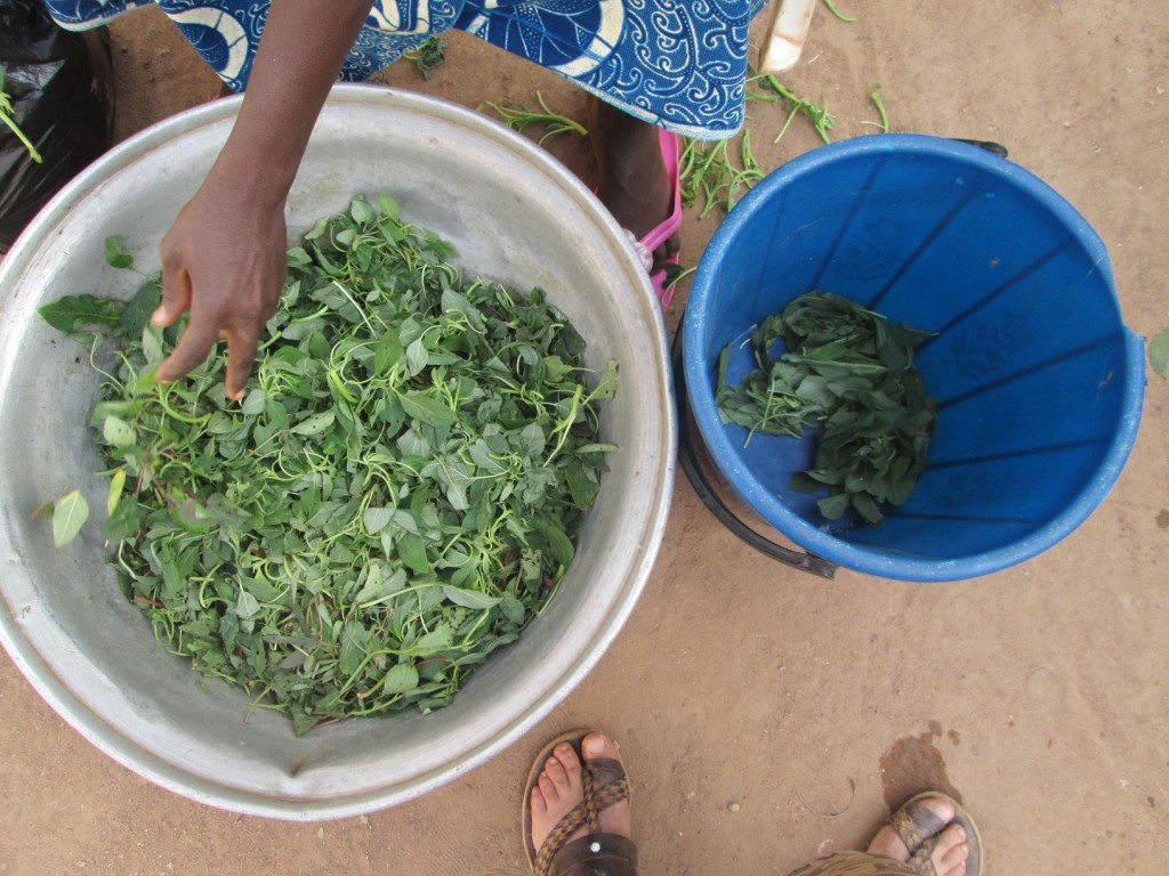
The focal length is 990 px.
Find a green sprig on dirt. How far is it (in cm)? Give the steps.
Pixel: (538, 118)
Edges: (481, 106), (587, 130)
Apparent size = √((587 - 481)² + (130 - 106)²) = 109 px
True size ≈ 10.2 cm
Distance from the camera = focal length · true size / apparent size = 990 · 10.2 / 109 = 92.6 cm
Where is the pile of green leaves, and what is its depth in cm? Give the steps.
Pixel: (351, 473)
Edges: (122, 576), (613, 366)
Apparent size = √((613 - 122)² + (576 - 366)²) = 534 px
True size ≈ 37.0 cm
Distance from the camera = focal length · true size / apparent size = 990 · 37.0 / 534 = 68.6 cm
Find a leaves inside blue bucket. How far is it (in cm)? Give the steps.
Pixel: (837, 399)
Edges: (774, 315), (908, 497)
Apparent size = √((908 - 774)² + (497 - 315)²) = 226 px
True size ≈ 17.9 cm
Distance from the camera = focal length · true size / apparent size = 990 · 17.9 / 226 = 78.4 cm
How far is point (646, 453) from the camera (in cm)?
64.7
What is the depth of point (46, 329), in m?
0.662
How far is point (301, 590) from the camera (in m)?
0.691
